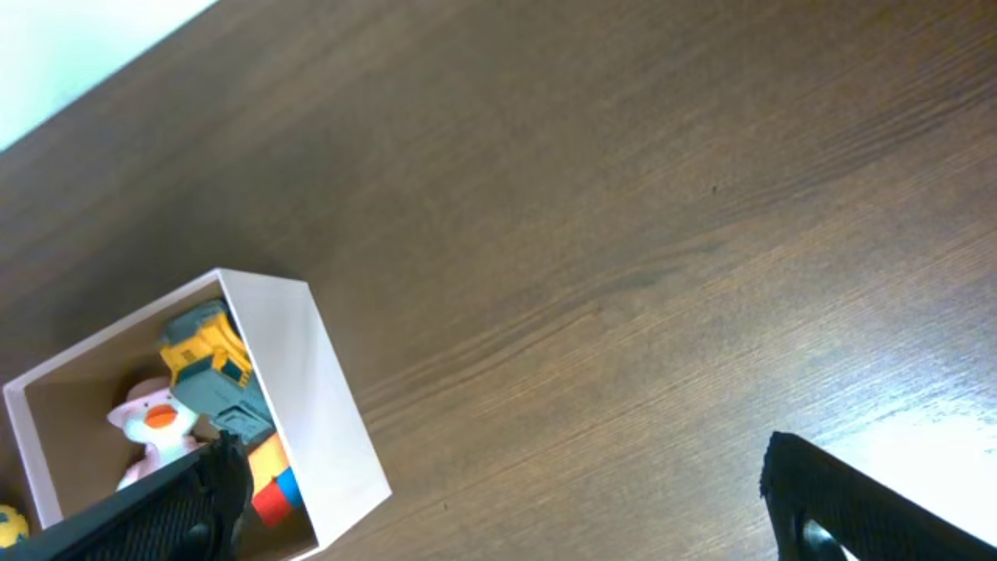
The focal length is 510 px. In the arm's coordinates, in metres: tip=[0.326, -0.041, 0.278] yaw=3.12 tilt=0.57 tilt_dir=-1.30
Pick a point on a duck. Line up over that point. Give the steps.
Duck: at (153, 419)
Spot straight below the gripper: (566, 369)
Offset right in the image: about -0.307 m
Offset up in the image: about -0.042 m
Image right, in the arm's axes = (cos(yaw), sin(yaw)) = (cos(3.12), sin(3.12)) = (-1.000, 0.022)
Image up, in the arm's axes = (-sin(yaw), cos(yaw)) = (-0.022, -1.000)
Move = offset right * image right + offset up * image up = -0.307 * (-1.000, 0.022) + (-0.042) * (-0.022, -1.000) = (0.308, 0.035) m
Goal = tip + move = (0.326, -0.041) + (0.308, 0.035) = (0.634, -0.006) m
Length of the move = sqrt(0.308^2 + 0.035^2) = 0.310 m
Lined up before the move (within 0.02 m)? 0.310 >= 0.02, so no
